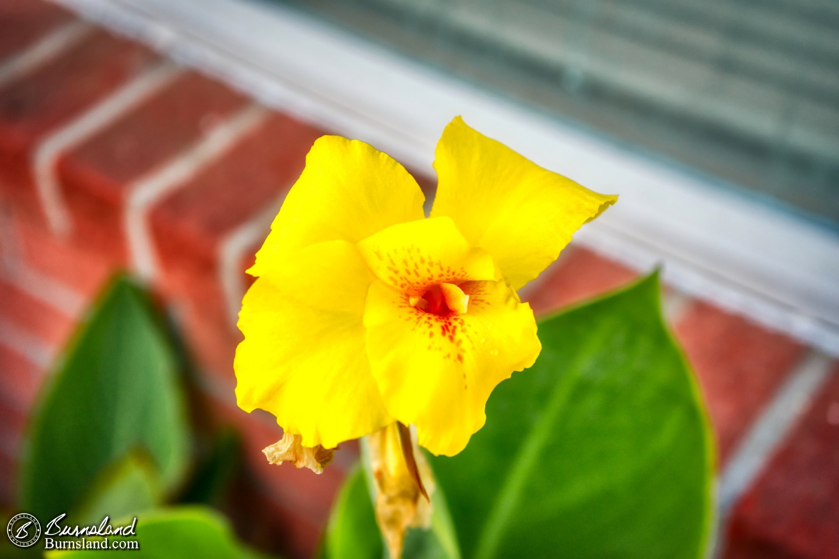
<question>Looking at this photo, what's the depth of the yellow canna lily flower seen at (x=398, y=291)? A rough figure will do.</question>
<answer>320 millimetres</answer>
<question>how far between the yellow canna lily flower seen at (x=398, y=291) and the brick seen at (x=136, y=154)
A rough figure will do.</question>
<answer>286 millimetres</answer>
<question>Estimate how far from the lens the brick seen at (x=136, y=154) is. A rough figure will do.</question>
<answer>572 millimetres</answer>
<question>Tell me the distance between the green leaf seen at (x=107, y=405) and the yellow petal seen at (x=310, y=348). A rough figure will do.</question>
<answer>310 millimetres</answer>
<question>Estimate how far from the lens the dried brown bud seen at (x=299, y=453) is. A rough figure will do.</question>
<answer>327 millimetres</answer>
<question>Between the yellow petal seen at (x=310, y=348) and the green leaf seen at (x=107, y=405), which is further from where the shot was taken?</question>
<answer>the green leaf</answer>
<question>Report the depth value at the surface at (x=356, y=31). A rough figure will do.</question>
<answer>589 millimetres</answer>
<question>200 millimetres — is the surface at (x=469, y=310) closer than that to the camera?</question>
<answer>no</answer>
